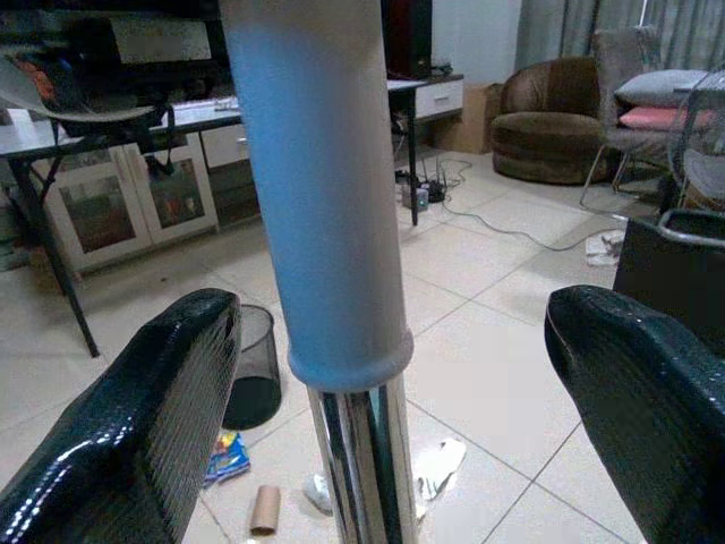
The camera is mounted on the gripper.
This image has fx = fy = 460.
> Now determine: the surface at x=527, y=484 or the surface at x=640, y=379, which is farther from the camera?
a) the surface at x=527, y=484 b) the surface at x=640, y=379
a) the surface at x=527, y=484
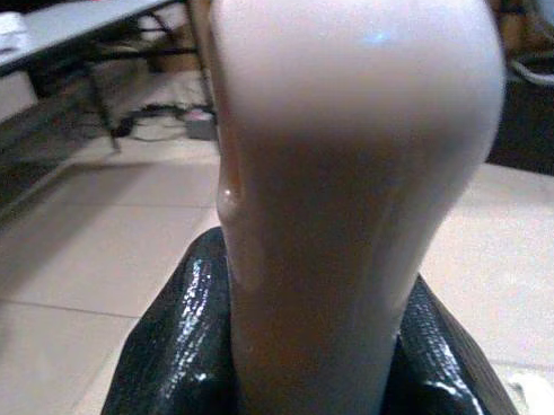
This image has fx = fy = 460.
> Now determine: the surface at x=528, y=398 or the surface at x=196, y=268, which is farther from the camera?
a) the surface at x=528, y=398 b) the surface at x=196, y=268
a) the surface at x=528, y=398
